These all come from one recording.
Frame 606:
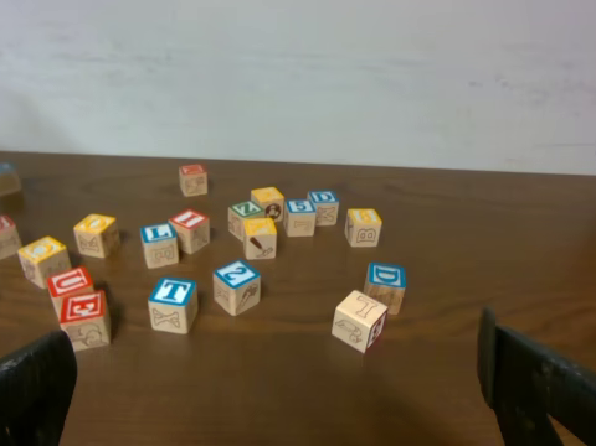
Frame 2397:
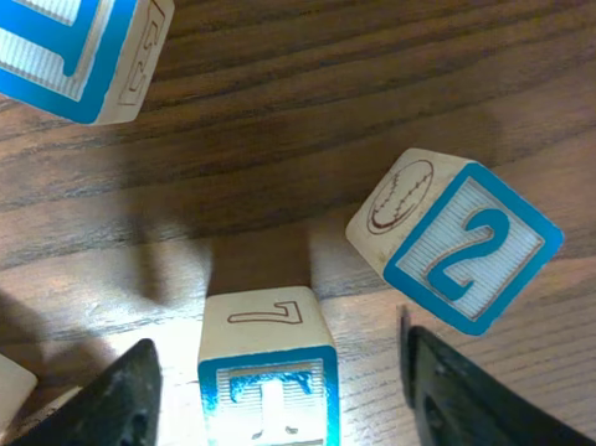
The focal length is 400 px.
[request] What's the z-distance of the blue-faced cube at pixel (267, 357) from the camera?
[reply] The camera is 8.6 cm from the blue-faced cube at pixel (267, 357).
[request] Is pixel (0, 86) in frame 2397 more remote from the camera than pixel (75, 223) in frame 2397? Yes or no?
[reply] No.
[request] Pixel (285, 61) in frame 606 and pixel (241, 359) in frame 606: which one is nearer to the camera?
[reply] That would be pixel (241, 359) in frame 606.
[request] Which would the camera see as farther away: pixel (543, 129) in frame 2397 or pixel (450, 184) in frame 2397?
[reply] My answer is pixel (543, 129) in frame 2397.
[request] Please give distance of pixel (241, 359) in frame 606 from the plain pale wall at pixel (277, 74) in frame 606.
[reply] 40.4 cm
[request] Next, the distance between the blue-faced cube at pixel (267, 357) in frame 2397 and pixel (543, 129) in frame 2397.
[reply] roughly 9.7 cm
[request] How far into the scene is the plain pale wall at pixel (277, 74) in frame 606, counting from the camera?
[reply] Somewhere near 56.0 cm.
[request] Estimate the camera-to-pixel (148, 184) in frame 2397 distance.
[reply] I'd estimate 10.2 cm.
